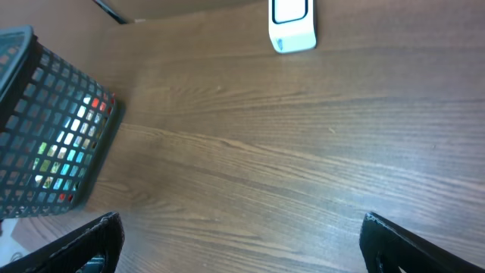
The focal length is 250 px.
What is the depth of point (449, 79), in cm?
38.1
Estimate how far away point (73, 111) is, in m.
0.587
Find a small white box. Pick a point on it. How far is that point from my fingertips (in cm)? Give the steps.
Where the fingertips would meet: pixel (239, 225), depth ≈ 9.5 cm
Small white box: pixel (292, 15), depth ≈ 47.8 cm
Forward = object depth - fingertip depth = 47.8 - 9.5 = 38.3 cm
Right of the fingertips ≈ 10.2 cm
Down from the fingertips ≈ -26.9 cm
Straight-line distance = sqrt(forward^2 + right^2 + down^2) = sqrt(38.3^2 + 10.2^2 + (-26.9)^2) = 47.9 cm
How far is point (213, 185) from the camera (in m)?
0.510
